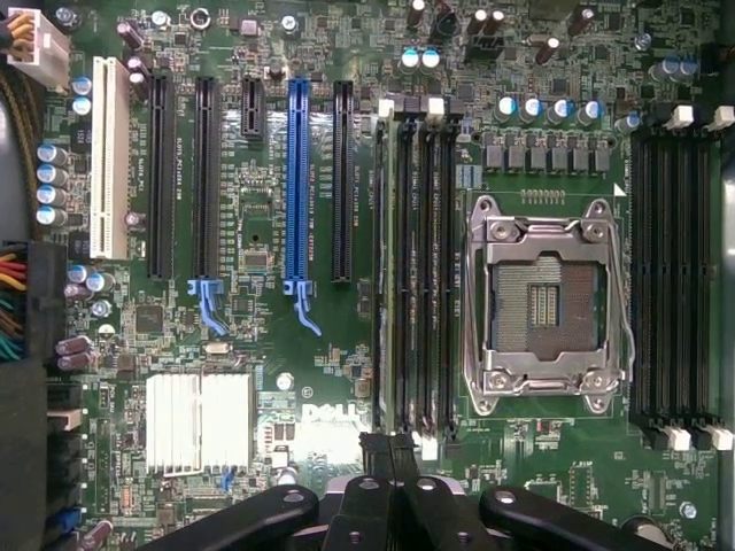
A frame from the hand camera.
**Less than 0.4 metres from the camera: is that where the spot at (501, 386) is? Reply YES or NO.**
YES

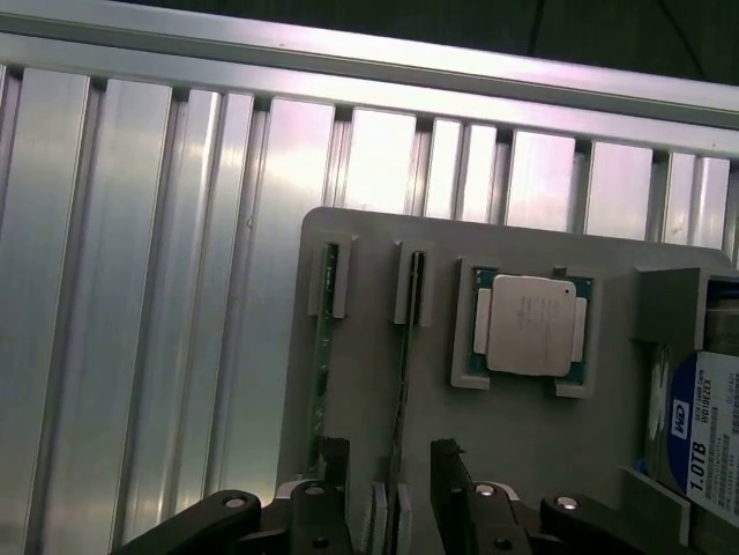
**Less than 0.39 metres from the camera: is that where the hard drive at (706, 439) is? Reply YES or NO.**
YES

